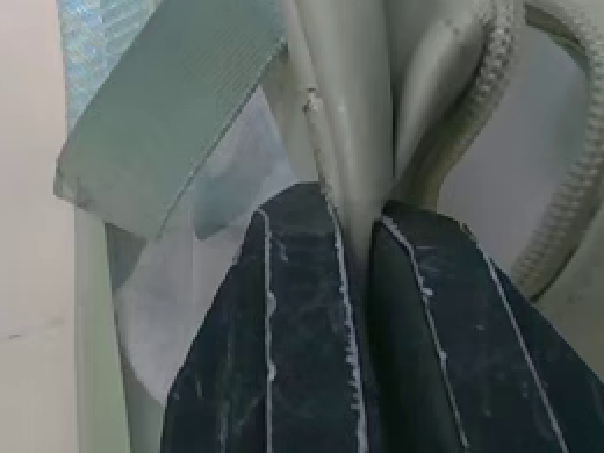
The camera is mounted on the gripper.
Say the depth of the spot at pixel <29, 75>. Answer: 27.3 centimeters
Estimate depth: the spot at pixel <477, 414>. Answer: 6.6 centimeters
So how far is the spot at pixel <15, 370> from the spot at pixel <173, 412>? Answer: 17.4 centimeters
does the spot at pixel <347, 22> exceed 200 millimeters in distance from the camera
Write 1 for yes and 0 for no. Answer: 0
